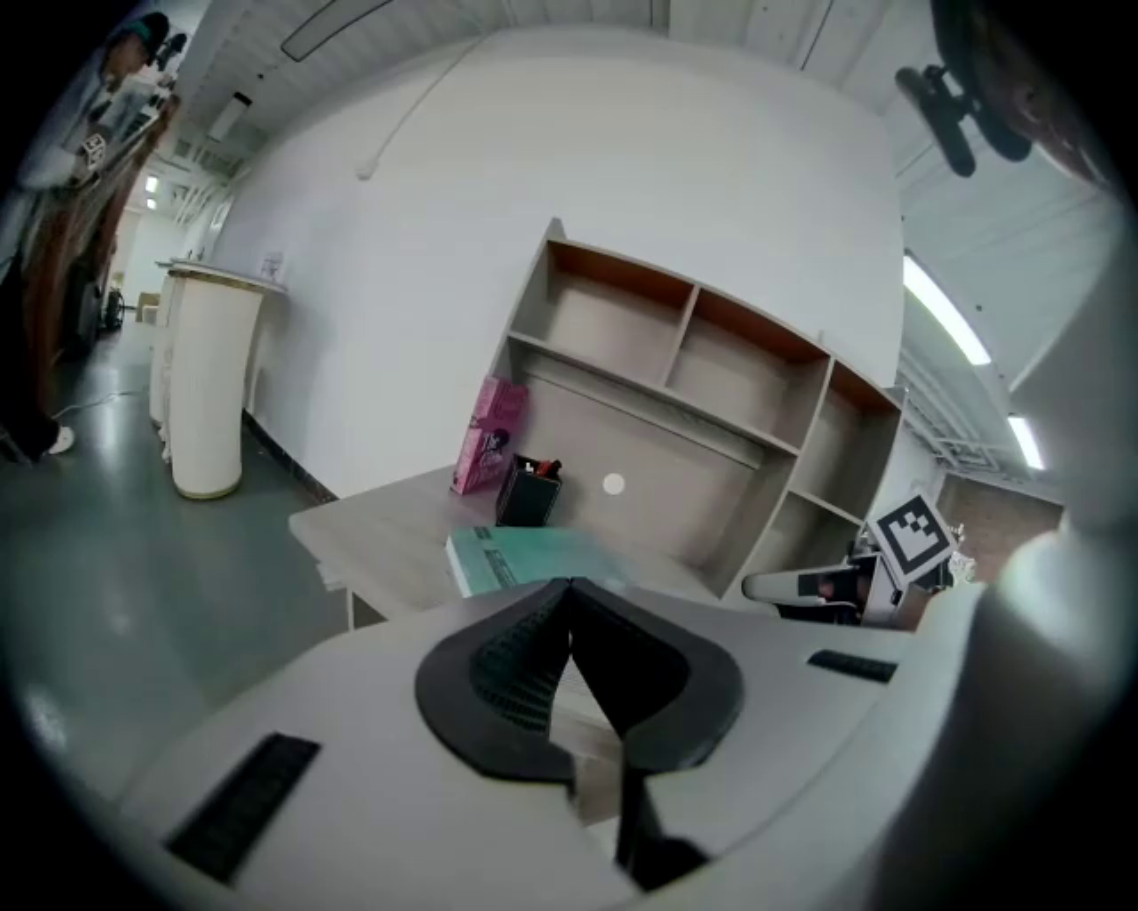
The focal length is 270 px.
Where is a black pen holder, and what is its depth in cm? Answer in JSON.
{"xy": [527, 499], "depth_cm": 46.2}
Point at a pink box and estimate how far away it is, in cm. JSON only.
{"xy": [484, 459], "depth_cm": 56.0}
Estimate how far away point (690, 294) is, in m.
0.43
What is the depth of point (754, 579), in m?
0.22
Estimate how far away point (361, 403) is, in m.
0.73
